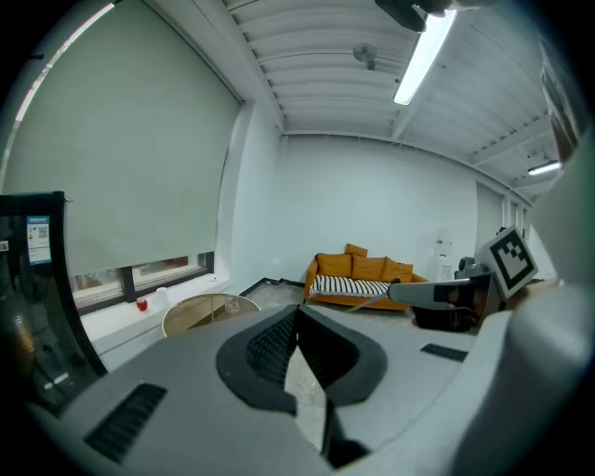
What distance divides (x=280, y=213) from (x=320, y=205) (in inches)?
26.79

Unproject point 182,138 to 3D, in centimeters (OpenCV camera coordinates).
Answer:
(-93.2, -82.2, 81.5)

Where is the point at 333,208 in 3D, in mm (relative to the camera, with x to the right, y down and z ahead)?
(591, -477, 2202)

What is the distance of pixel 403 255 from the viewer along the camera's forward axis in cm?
200.4

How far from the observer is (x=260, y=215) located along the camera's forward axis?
198.7cm

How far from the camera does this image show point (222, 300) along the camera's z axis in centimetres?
98.0

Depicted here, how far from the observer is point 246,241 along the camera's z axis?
172.1cm

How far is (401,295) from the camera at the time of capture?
6.21 inches

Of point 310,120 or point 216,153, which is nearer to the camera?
point 216,153

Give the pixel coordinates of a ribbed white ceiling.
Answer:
[324, 64]

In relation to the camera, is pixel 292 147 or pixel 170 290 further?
pixel 292 147

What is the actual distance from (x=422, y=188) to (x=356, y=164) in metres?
1.25

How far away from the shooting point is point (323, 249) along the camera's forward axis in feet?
7.42

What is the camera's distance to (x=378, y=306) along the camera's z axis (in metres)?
1.57

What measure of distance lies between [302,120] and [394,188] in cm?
195.6

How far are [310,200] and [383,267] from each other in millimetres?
1546

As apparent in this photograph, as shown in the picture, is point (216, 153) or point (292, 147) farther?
point (292, 147)

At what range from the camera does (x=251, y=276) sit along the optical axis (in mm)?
1939
